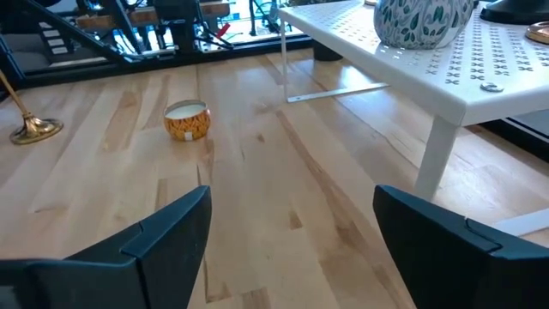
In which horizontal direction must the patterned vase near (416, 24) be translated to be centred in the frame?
left
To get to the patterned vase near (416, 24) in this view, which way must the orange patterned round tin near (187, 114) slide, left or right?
right
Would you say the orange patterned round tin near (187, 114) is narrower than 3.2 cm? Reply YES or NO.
NO
